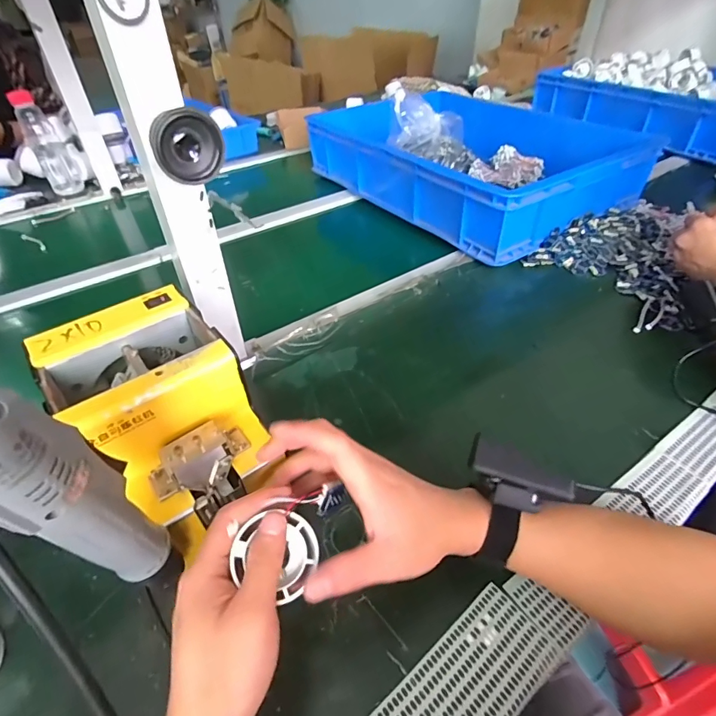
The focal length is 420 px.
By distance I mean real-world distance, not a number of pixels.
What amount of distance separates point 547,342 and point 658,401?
13.6 centimetres

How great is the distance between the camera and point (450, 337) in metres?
0.560

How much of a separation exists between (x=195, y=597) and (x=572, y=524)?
0.256 meters

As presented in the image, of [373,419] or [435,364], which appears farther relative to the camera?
[435,364]

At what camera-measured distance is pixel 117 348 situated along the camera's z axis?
346mm

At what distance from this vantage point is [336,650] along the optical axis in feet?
0.993

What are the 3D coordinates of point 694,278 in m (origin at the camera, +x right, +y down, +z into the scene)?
(0.458, -0.108, 0.571)

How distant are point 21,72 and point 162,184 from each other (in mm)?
1305

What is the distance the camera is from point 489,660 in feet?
0.964

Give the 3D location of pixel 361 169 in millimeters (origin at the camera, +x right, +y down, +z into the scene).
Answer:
(8, -374, 833)

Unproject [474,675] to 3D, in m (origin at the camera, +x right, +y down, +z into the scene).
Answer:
(0.079, 0.217, 0.287)

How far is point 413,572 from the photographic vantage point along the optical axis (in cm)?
27.7

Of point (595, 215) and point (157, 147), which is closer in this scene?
point (157, 147)

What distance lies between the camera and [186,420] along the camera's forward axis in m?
0.323

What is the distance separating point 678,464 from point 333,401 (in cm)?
34.7

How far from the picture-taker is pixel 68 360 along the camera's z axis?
12.86 inches

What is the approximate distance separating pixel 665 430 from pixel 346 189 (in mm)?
711

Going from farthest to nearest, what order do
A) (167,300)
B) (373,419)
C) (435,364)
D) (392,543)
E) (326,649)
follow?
(435,364), (373,419), (167,300), (326,649), (392,543)

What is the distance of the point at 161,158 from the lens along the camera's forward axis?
1.047ft

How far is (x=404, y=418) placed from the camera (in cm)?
45.3

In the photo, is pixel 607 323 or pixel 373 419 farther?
pixel 607 323

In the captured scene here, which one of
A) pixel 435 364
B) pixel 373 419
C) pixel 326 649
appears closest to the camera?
pixel 326 649

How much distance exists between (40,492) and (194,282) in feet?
0.934
